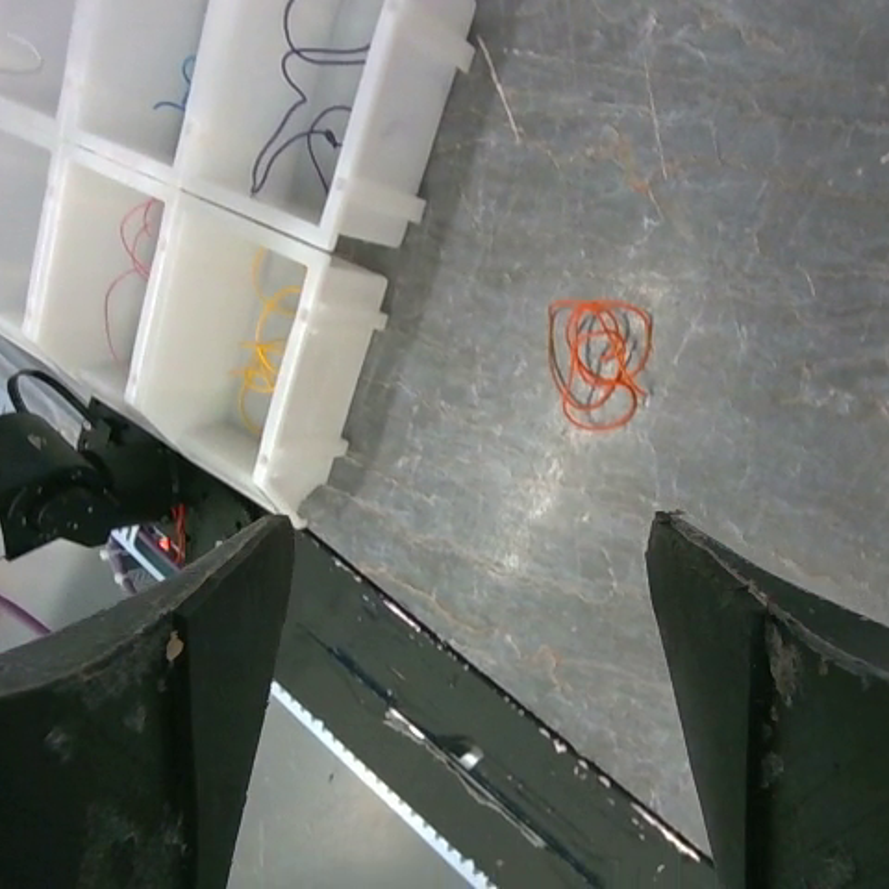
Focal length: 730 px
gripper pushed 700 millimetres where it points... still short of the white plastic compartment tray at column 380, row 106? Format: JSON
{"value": false}
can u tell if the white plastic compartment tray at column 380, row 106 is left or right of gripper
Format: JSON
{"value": "left"}
